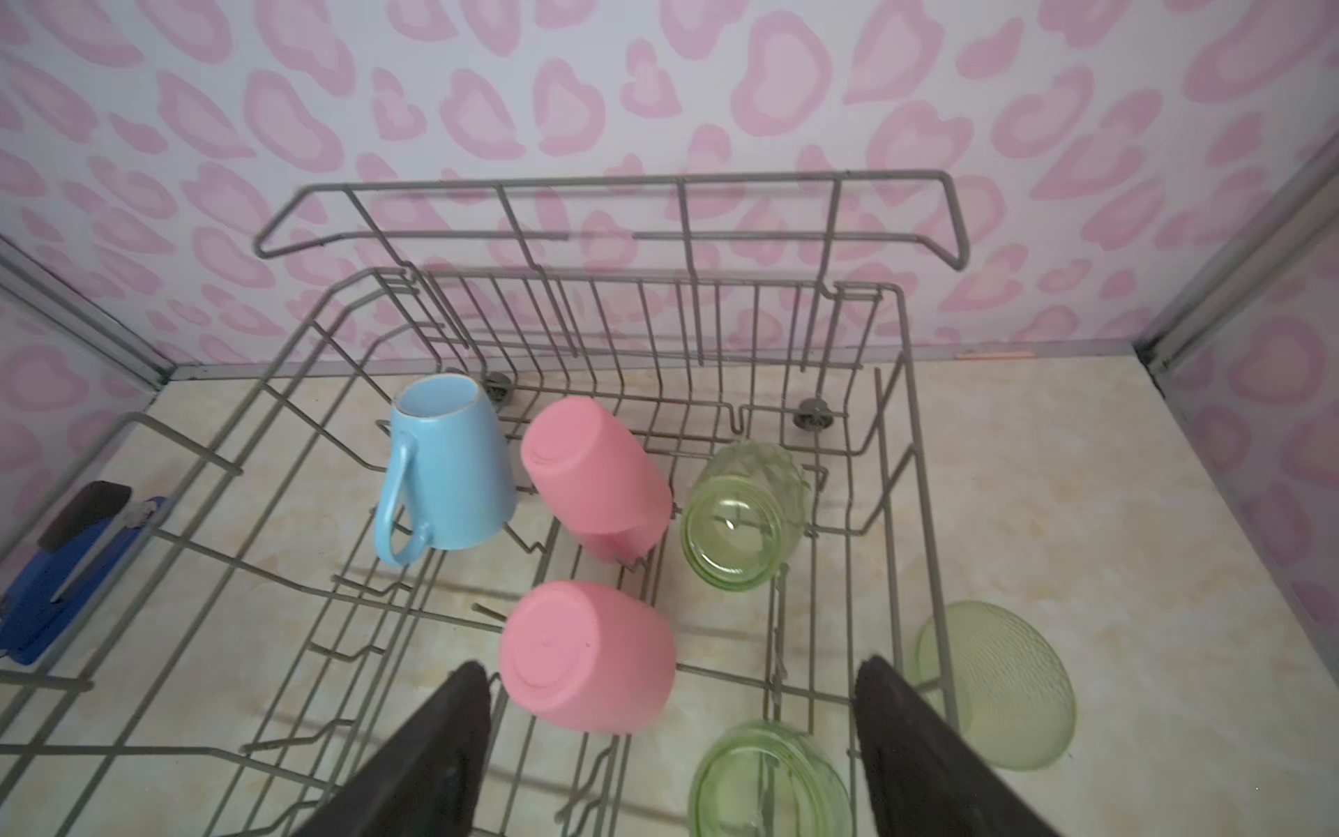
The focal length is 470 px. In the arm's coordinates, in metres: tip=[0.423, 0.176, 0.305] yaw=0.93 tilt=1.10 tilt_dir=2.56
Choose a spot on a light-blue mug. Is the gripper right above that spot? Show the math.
Light-blue mug: at (448, 471)
Going straight down, the gripper lands at: (704, 744)
Gap right in the image ~ -0.166 m
Gap up in the image ~ 0.151 m
Image right, in the arm's axes = (cos(yaw), sin(yaw)) = (cos(0.93), sin(0.93)) = (0.598, 0.802)
Image up, in the arm's axes = (-sin(yaw), cos(yaw)) = (-0.802, 0.598)
Move = gap right * image right + gap up * image up = -0.166 * (0.598, 0.802) + 0.151 * (-0.802, 0.598) = (-0.220, -0.043) m
Goal = tip + move = (0.423, 0.176) + (-0.220, -0.043) = (0.203, 0.133) m
Distance to move = sqrt((-0.220)**2 + (-0.043)**2) = 0.224 m
Lined up (within 0.02 m)? 0.224 >= 0.02, so no
